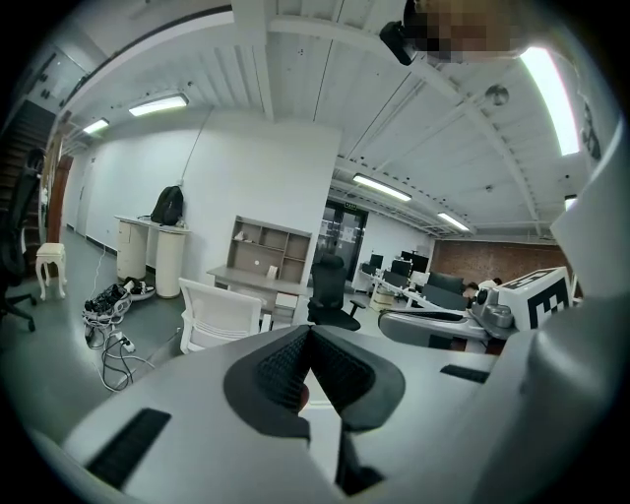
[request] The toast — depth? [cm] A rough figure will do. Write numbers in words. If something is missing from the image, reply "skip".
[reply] skip
[request] Find a white chair and give the pixel. If something is missing from the image, reply "skip".
[reply] (221, 318)
